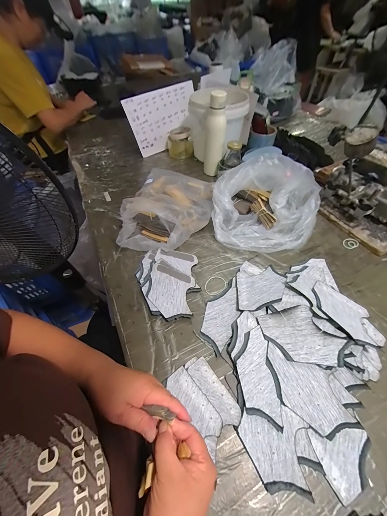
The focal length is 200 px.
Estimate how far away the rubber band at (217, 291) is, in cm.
46.2
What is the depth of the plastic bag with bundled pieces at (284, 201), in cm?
51.5
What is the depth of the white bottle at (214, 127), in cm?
66.4
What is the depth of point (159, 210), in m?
0.53
